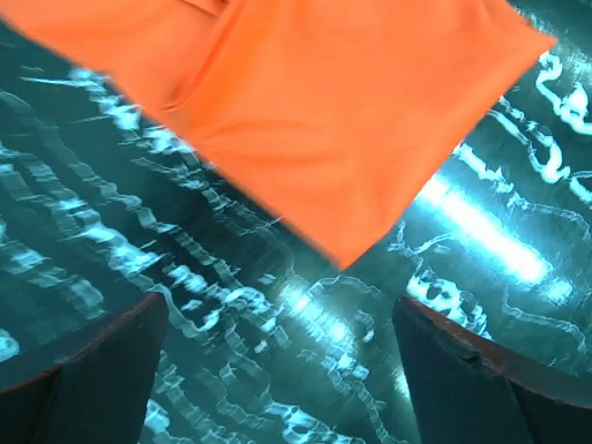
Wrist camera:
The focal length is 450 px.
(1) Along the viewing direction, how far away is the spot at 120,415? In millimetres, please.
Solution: 106
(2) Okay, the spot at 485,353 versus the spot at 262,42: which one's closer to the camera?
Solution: spot at 485,353
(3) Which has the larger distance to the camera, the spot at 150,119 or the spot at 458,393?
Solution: spot at 150,119
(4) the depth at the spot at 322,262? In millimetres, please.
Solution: 362
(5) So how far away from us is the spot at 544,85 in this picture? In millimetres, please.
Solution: 333
